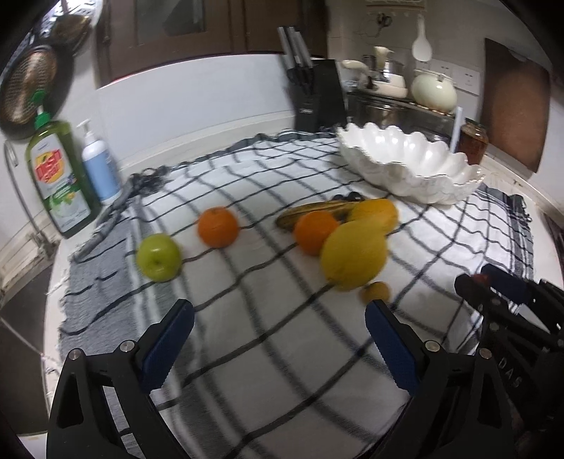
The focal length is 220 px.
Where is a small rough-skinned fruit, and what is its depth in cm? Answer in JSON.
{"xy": [355, 252], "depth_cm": 15.8}
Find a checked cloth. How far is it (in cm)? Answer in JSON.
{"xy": [279, 370], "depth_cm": 13.6}
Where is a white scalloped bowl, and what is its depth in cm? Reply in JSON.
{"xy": [441, 176], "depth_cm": 20.4}
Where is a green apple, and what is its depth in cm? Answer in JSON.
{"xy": [159, 258], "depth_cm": 18.1}
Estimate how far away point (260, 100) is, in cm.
51.4
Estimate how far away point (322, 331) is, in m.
0.16
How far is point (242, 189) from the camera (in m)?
0.33
